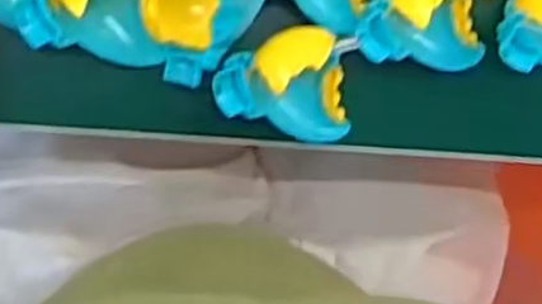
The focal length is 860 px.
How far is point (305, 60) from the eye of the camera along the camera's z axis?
405 mm

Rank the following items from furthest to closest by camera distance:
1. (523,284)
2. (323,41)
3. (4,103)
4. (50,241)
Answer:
(523,284)
(50,241)
(4,103)
(323,41)

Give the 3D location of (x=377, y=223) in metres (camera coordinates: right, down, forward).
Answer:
(0.079, 0.053, 0.640)

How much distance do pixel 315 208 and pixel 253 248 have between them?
6.22 inches

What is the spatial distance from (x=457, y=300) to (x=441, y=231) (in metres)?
0.050

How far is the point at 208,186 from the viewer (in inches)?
24.45

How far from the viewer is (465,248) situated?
0.631 metres

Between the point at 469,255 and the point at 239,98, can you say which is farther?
the point at 469,255

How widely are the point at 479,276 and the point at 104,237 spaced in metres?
0.275

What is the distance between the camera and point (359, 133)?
441mm

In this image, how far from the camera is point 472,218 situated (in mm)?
639

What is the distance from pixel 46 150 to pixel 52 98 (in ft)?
0.403

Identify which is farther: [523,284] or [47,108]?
[523,284]

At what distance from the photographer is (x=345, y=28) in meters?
0.429

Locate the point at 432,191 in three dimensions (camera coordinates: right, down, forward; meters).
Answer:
(0.119, 0.029, 0.638)

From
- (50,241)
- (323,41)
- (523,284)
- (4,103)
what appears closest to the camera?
(323,41)

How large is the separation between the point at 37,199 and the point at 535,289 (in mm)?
445

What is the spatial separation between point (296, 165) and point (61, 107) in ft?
0.726

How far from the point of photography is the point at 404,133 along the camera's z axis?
1.467ft

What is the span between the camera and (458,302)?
0.625 metres

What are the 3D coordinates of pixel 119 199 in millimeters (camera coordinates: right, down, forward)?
(-103, 32, 594)

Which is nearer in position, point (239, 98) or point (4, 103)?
point (239, 98)

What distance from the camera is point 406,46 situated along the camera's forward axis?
417 millimetres
